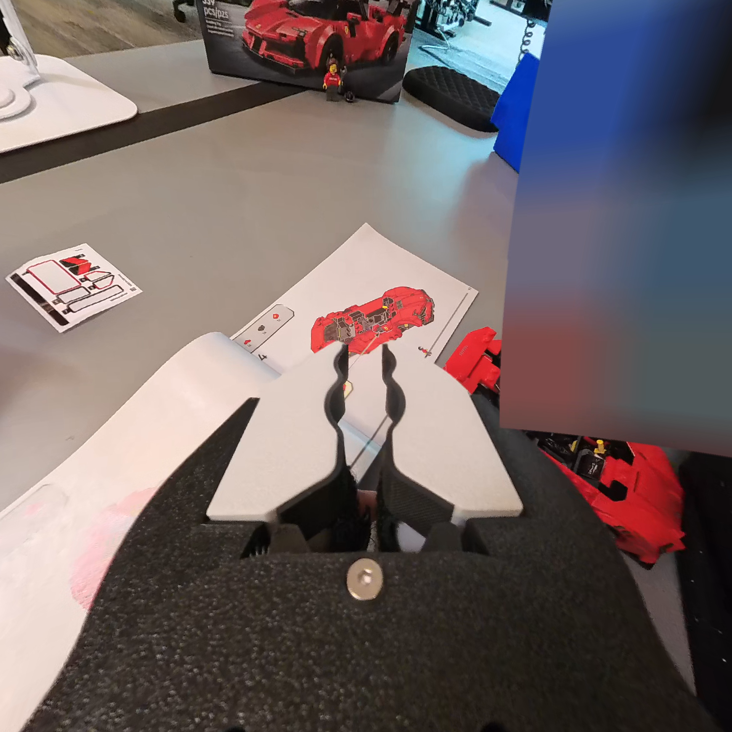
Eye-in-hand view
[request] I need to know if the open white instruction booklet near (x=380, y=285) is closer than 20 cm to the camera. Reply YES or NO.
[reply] NO
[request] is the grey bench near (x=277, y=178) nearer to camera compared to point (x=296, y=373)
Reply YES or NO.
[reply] NO
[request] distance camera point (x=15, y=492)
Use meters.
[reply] 0.147 m
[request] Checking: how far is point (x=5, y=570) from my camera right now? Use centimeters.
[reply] 13.1 cm
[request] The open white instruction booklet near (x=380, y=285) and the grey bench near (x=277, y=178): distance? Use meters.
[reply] 0.169 m
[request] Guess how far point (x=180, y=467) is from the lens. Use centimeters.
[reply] 7.4 cm
